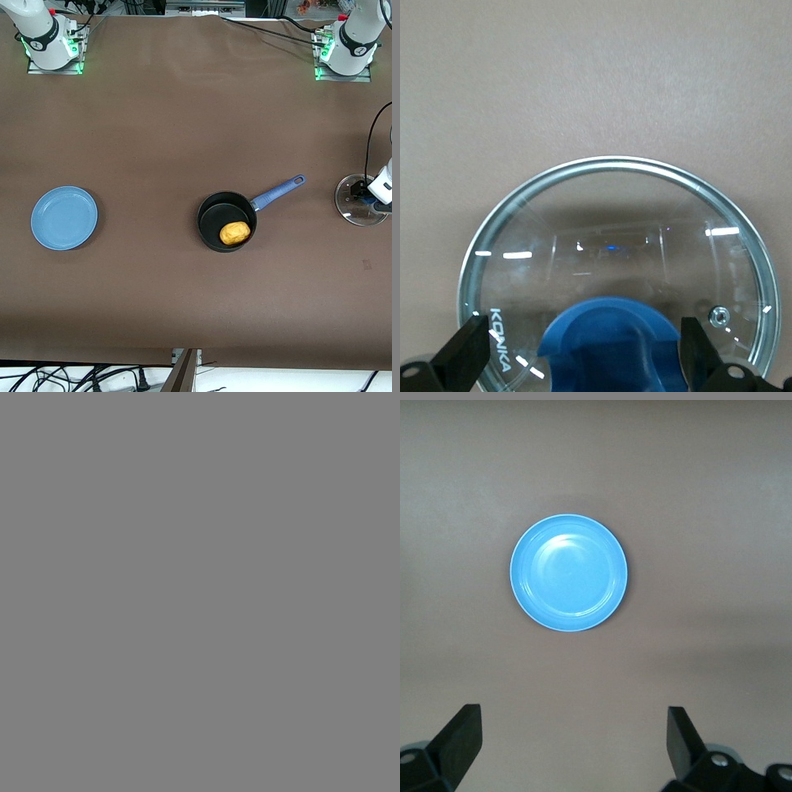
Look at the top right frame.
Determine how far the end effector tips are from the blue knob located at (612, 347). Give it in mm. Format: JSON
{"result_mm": 25}
